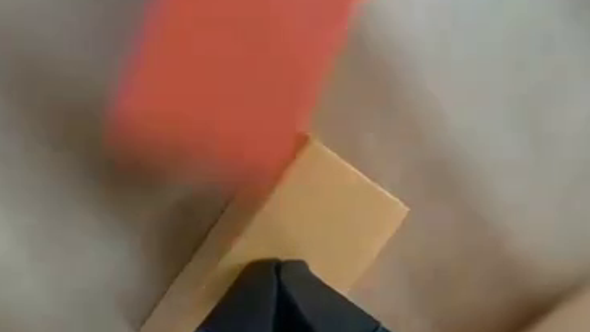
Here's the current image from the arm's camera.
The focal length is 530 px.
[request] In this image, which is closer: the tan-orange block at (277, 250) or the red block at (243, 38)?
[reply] The red block
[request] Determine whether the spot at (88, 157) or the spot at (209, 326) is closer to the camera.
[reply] The spot at (209, 326)
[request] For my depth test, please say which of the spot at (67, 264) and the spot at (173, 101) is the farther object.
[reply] The spot at (67, 264)
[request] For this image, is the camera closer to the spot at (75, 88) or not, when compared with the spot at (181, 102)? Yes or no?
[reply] No
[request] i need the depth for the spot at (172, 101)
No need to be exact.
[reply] 0.07 m
